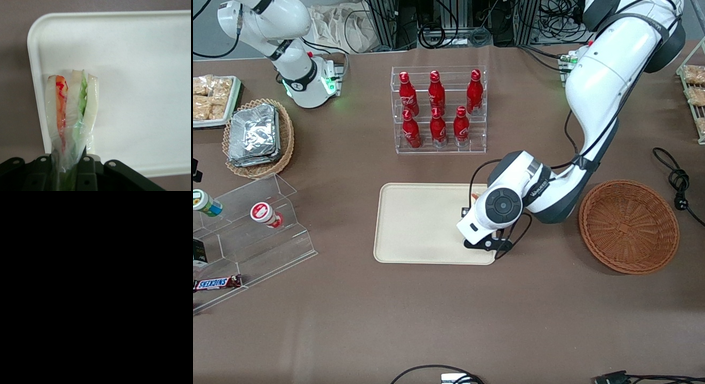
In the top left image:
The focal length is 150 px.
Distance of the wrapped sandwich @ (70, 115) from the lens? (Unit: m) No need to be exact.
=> I'd say 0.13 m.
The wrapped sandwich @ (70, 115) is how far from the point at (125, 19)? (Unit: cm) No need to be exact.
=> roughly 14 cm
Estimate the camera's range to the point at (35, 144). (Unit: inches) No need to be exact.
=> Maybe 10 in.
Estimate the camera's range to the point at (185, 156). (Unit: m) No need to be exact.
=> Somewhere near 0.29 m.
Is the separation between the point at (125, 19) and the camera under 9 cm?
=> nope
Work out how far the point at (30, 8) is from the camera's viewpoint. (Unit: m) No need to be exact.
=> Approximately 0.17 m.
